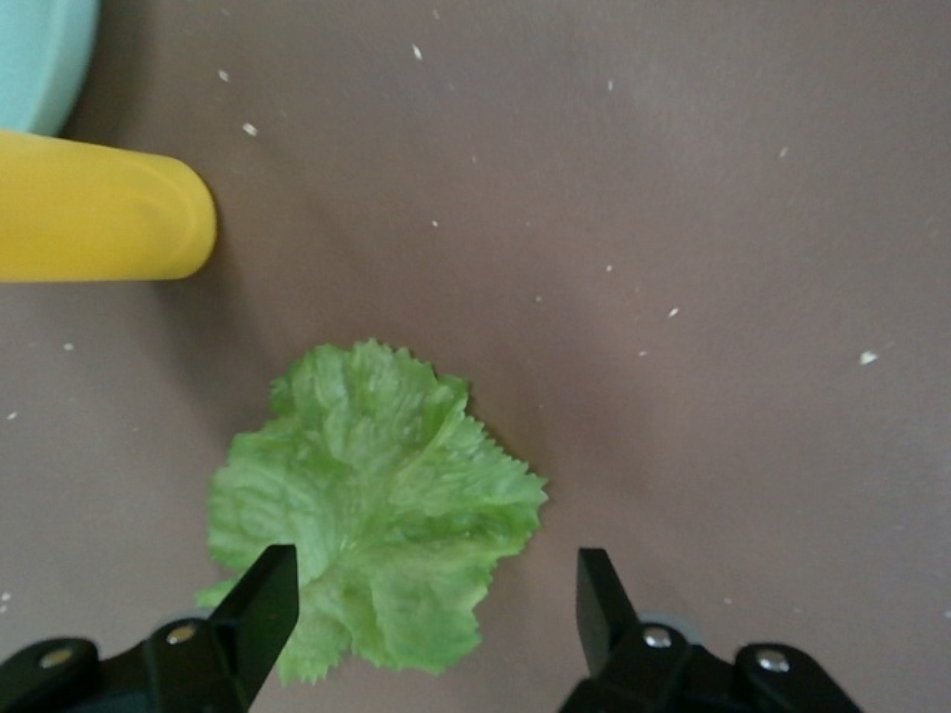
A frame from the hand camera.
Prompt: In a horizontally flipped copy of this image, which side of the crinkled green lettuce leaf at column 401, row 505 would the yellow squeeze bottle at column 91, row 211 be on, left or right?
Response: right

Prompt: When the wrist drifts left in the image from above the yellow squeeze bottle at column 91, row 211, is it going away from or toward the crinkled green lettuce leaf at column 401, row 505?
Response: away from

